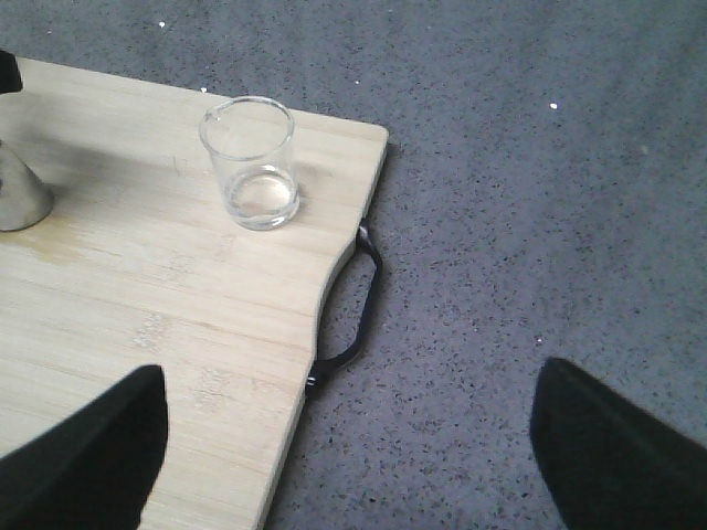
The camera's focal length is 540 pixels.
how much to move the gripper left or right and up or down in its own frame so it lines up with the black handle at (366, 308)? 0.3 in to the right, 2.3 in down
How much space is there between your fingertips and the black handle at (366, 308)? 6.9 in
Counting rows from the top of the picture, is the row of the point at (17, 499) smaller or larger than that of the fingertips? larger
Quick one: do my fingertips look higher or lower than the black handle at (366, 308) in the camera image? lower
